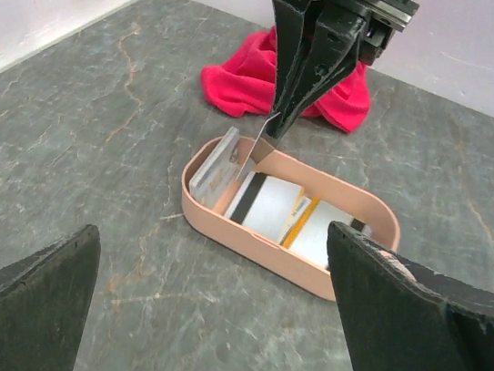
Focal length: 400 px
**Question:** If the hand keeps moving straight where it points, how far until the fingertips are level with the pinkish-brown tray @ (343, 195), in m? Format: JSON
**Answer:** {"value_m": 0.15}

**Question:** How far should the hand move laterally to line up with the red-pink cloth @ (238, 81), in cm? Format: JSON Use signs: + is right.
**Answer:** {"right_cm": 3}

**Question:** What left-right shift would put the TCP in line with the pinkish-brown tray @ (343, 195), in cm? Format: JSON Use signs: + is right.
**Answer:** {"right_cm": 12}

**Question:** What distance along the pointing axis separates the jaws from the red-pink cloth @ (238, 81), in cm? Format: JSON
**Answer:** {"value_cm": 31}

